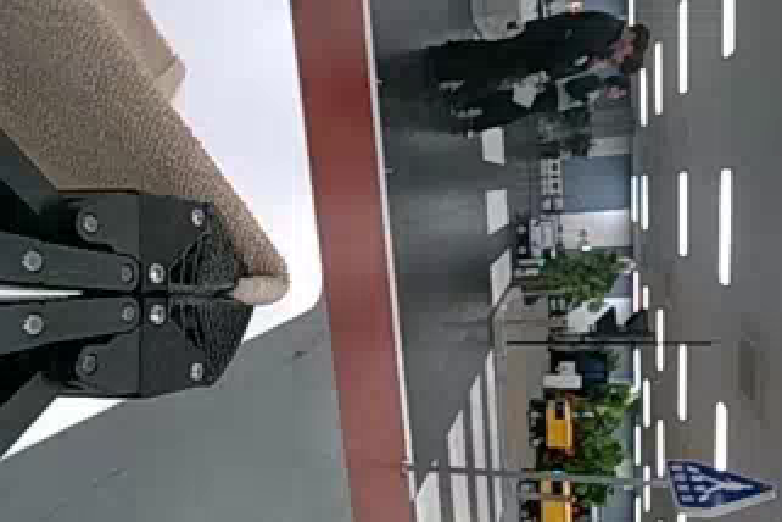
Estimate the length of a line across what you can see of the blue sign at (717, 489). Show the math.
Actual span: about 50.0 cm
Endpoints: (673, 489), (775, 489)
Span in the image = 775 - 673 = 102 px
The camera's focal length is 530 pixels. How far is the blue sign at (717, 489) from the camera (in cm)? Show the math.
Depth = focal length * actual span / span in the image = 530 * 50.0 / 102 = 259.8 cm
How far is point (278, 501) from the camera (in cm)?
197.2
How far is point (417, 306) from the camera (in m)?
3.783
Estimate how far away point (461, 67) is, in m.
4.785
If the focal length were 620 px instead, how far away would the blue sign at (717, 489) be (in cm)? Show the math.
Depth = focal length * actual span / span in the image = 620 * 50.0 / 102 = 303.9 cm
